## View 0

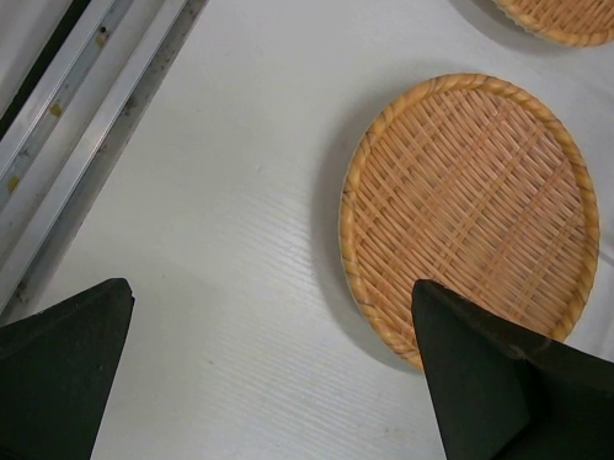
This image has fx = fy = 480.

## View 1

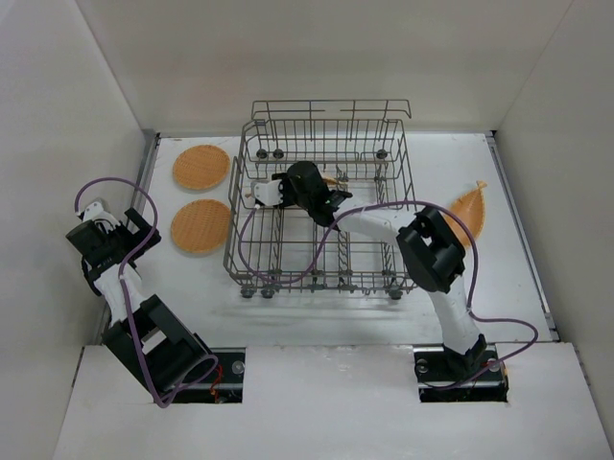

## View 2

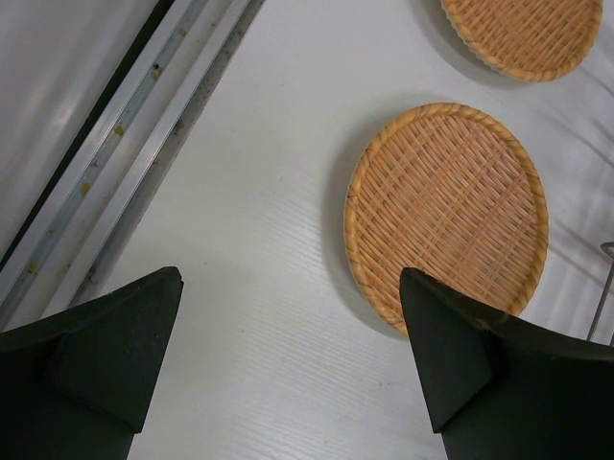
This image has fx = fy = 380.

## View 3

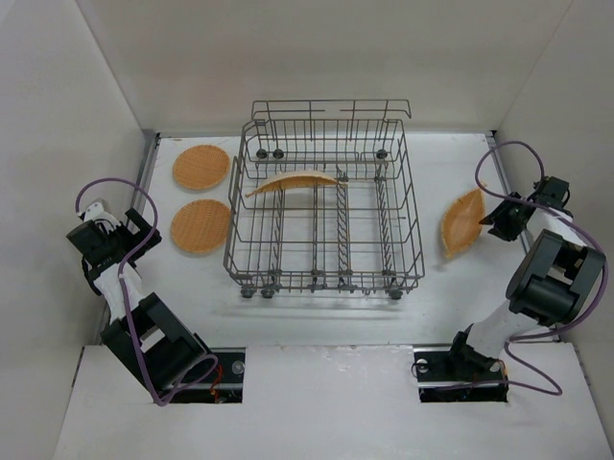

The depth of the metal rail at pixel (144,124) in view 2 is 25.5 centimeters.
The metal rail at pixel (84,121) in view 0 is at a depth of 25.6 centimeters.
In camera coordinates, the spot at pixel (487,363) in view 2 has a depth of 8.0 centimeters.
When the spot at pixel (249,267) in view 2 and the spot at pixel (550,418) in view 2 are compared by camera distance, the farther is the spot at pixel (249,267) in view 2.
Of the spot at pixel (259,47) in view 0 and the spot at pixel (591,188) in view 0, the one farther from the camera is the spot at pixel (591,188) in view 0.
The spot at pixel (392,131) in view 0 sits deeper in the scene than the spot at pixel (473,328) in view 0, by 15.7 centimeters.
